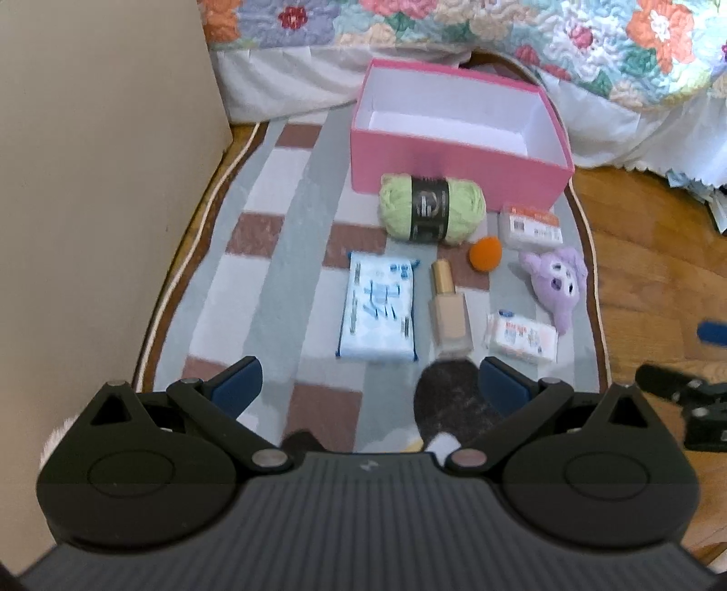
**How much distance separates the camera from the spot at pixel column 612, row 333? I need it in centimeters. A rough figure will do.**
37 cm.

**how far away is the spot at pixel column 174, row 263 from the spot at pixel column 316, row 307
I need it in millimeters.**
199 mm.

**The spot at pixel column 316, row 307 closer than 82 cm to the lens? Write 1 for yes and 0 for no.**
1

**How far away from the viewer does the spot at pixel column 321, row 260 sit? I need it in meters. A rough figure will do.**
0.39 m.

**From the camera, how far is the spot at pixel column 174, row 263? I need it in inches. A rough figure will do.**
15 in.

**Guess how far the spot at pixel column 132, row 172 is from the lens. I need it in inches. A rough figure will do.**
12 in.

